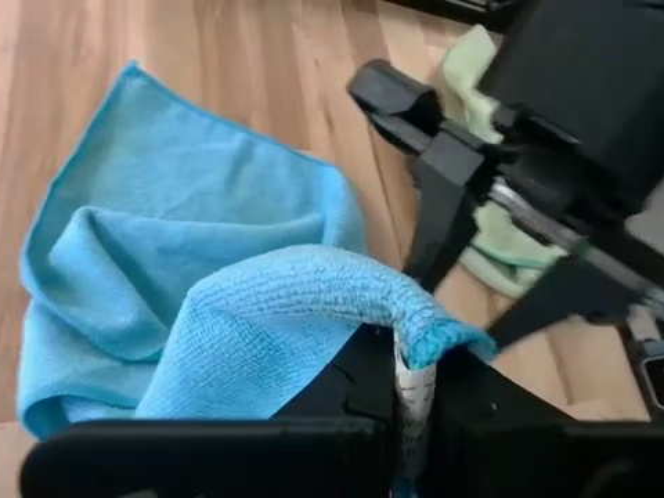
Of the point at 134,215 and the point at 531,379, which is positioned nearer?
the point at 134,215

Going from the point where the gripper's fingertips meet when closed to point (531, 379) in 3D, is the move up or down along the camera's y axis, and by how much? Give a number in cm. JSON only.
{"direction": "down", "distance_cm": 8.5}

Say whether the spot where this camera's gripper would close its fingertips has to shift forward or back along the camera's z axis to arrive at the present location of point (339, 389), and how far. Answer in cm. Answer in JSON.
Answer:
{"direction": "back", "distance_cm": 4.3}

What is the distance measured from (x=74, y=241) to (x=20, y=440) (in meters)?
0.103

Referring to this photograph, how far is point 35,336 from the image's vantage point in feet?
0.754

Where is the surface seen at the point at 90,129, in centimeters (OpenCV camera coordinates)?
(-15.3, -7.6, 29.4)

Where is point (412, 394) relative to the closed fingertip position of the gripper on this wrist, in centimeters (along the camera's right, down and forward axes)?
(-0.4, 0.4, -3.6)

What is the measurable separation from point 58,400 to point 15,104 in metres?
0.185

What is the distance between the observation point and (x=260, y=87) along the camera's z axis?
367 mm

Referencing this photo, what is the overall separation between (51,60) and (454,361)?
0.345m

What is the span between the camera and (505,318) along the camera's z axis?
0.665ft

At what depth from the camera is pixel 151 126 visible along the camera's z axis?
31.4 centimetres

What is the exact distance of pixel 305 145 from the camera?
358 mm

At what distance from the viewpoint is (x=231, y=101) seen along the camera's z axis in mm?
350

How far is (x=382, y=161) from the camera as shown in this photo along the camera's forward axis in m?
0.383

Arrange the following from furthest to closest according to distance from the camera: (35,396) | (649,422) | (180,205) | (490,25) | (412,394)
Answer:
(490,25), (180,205), (35,396), (412,394), (649,422)

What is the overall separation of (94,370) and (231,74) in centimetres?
24.1

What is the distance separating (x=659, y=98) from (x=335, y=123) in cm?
27.8

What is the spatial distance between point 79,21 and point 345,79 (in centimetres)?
20.7

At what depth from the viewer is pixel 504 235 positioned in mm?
370

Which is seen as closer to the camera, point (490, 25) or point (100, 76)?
point (100, 76)

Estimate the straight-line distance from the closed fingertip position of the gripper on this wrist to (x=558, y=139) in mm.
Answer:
86

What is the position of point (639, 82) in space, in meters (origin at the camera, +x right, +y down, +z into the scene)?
(0.091, -0.049, 0.126)

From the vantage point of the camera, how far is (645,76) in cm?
12.5

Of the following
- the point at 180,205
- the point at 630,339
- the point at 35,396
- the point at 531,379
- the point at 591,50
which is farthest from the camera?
the point at 630,339

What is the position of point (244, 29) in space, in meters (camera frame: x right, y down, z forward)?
(-0.074, -0.186, 0.385)

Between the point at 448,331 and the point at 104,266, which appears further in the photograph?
the point at 104,266
